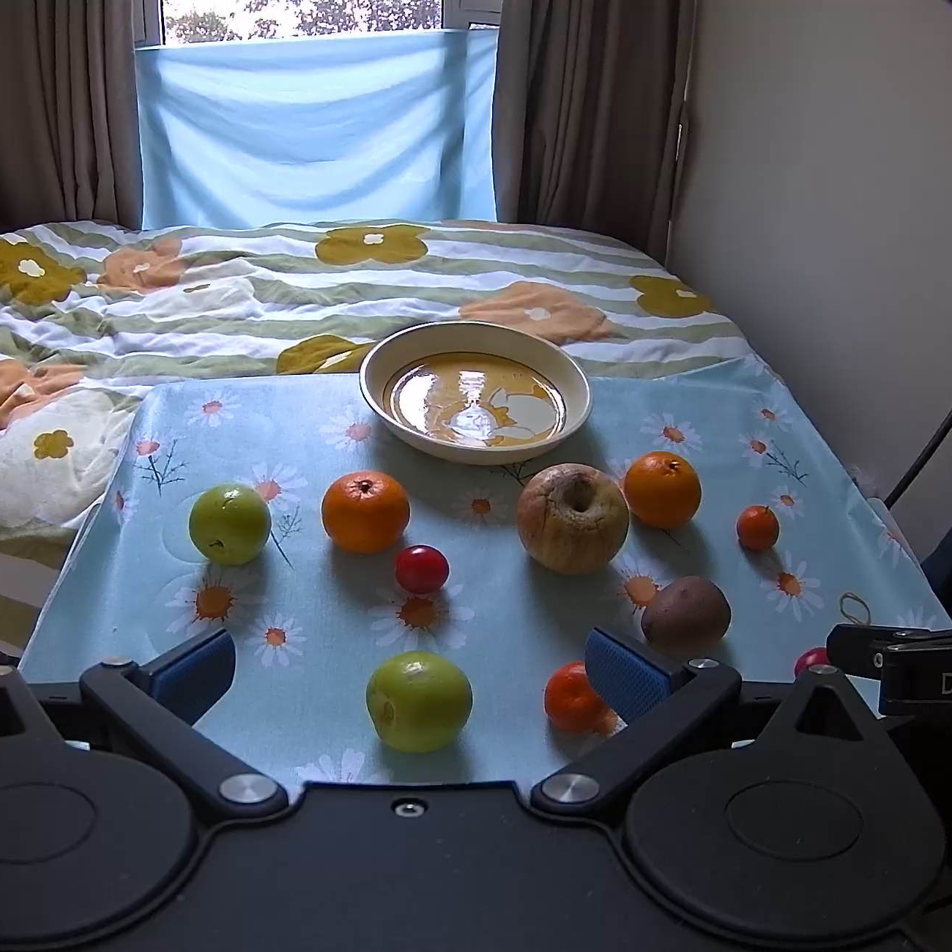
Judging by the image, how wide do you think the orange at (363, 507) is? Roughly is fine. Say it as you would aloud. Six centimetres.
the bowl at (489, 411) or the orange at (363, 507) nearer to camera The orange.
Can you see whether the daisy-print cloth at (314, 616) or the striped flowered quilt at (25, 345) is farther from the camera? The striped flowered quilt.
Estimate how far the bowl at (489, 411) lies from the striped flowered quilt at (25, 345) in the physical scene. Roughly is fine. Say it as you would aloud. One hundred centimetres.
